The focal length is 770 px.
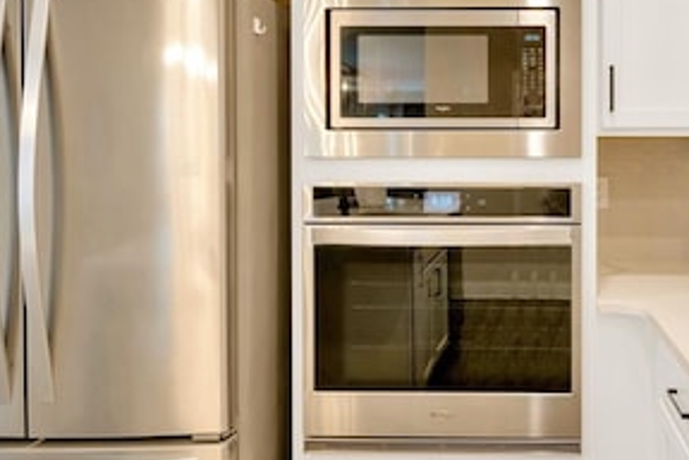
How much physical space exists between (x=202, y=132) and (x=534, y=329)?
0.98 metres

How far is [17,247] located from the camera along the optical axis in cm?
191

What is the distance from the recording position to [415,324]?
81.5 inches

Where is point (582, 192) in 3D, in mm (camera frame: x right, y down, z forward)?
(629, -96, 1955)

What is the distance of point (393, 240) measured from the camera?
2.05 m

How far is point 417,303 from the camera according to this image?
2065 millimetres

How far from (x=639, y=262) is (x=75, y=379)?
1.70m

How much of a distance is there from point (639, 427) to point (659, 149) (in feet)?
3.15

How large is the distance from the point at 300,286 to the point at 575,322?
0.74 metres

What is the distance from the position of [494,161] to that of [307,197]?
509mm

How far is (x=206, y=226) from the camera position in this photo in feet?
6.22

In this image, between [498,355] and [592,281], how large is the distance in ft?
1.05

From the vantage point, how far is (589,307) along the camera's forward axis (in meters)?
1.98

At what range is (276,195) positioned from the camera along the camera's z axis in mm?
2180

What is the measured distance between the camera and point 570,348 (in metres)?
2.01

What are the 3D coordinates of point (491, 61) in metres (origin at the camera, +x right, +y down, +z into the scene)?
(0.39, -0.45, 1.98)

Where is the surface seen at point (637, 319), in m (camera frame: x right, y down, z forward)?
(0.78, 0.24, 1.98)

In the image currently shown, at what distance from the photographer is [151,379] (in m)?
1.94
